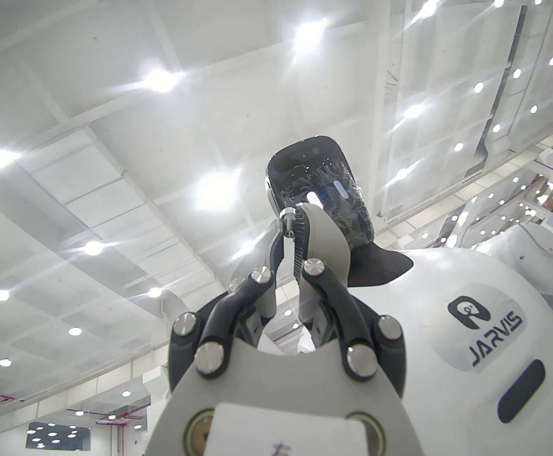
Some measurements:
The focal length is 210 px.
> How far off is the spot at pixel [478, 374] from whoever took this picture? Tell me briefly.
Depth: 0.16 m.
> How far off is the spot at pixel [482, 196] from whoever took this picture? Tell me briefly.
Depth: 4.10 m.
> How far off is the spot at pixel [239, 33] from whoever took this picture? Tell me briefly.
Depth: 1.89 m.
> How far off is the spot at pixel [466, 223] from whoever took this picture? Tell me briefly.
Depth: 4.37 m.
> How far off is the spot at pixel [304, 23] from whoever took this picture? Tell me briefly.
Depth: 2.00 m.
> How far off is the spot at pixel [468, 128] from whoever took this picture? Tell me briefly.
Depth: 3.61 m.
